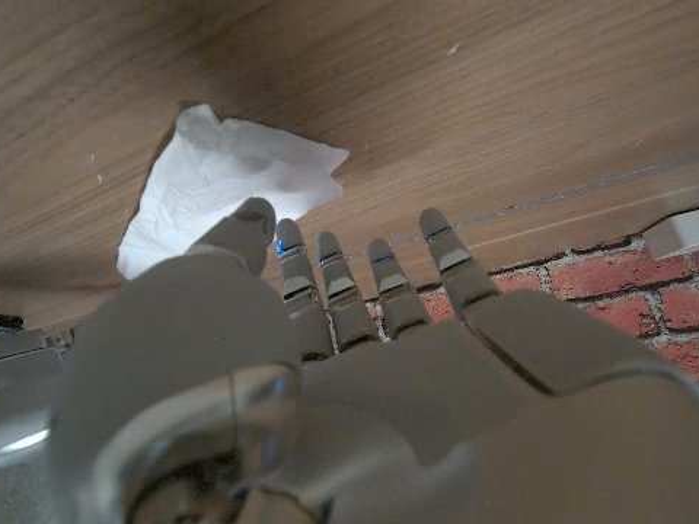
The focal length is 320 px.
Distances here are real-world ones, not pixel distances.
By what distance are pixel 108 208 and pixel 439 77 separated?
22.7cm

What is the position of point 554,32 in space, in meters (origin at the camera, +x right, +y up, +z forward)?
(0.095, 0.099, 0.164)

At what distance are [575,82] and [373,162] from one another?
0.123m

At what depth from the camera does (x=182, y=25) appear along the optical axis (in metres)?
0.119

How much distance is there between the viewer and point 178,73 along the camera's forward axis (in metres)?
0.136

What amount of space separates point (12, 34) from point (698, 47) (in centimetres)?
32.4

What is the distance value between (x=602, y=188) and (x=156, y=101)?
17.26 inches

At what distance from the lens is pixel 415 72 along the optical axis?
0.546ft

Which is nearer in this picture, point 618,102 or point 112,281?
point 618,102

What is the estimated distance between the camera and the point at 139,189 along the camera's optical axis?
0.673 feet

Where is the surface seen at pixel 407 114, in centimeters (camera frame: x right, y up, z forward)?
(3.2, 7.9, 19.5)

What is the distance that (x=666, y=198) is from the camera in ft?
1.541

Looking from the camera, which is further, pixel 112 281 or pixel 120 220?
pixel 112 281

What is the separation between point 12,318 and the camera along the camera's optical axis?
39.5cm

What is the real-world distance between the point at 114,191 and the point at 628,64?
12.39 inches

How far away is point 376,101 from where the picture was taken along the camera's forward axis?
180 mm

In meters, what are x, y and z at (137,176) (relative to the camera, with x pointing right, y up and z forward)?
(-0.132, 0.049, 0.192)

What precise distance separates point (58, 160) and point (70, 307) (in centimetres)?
34.3

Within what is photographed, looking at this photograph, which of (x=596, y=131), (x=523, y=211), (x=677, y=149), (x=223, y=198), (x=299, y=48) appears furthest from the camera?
(x=523, y=211)

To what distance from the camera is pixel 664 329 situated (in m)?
0.531

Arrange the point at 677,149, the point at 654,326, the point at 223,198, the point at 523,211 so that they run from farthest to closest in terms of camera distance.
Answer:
the point at 654,326, the point at 523,211, the point at 677,149, the point at 223,198

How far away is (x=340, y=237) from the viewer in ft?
1.197

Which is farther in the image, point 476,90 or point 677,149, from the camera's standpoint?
point 677,149
